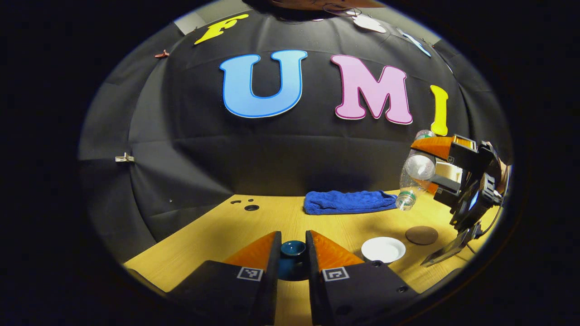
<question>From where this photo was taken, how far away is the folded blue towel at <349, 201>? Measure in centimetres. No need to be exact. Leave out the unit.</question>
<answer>51</answer>
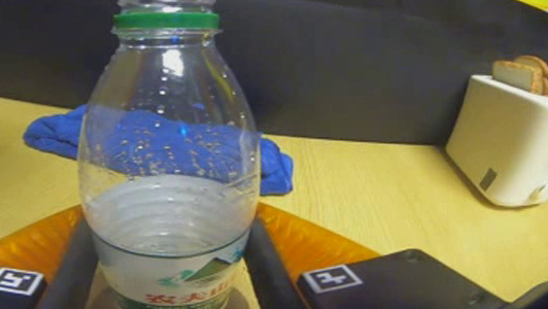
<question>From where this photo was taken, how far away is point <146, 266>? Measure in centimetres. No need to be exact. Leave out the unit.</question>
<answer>11</answer>
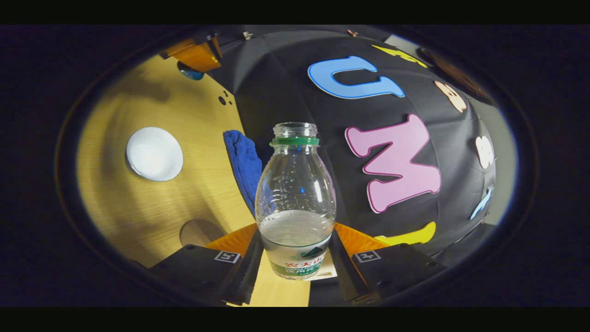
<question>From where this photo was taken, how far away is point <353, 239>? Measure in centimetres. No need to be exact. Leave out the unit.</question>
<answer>10</answer>
